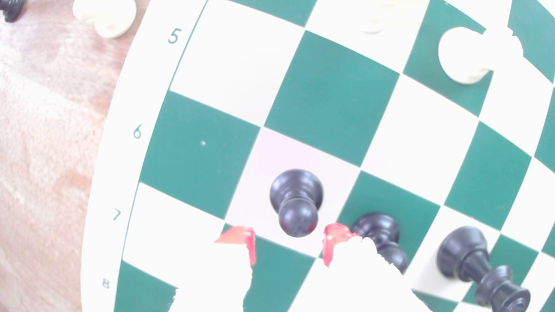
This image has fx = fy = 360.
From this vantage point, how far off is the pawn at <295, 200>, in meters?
about 0.103 m
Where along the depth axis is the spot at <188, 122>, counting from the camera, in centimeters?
about 12.2 cm
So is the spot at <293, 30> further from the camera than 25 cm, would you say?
no
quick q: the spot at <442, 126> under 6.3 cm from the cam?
no
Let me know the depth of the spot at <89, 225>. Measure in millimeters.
about 130 mm
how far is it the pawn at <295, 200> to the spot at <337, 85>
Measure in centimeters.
about 4.3 cm
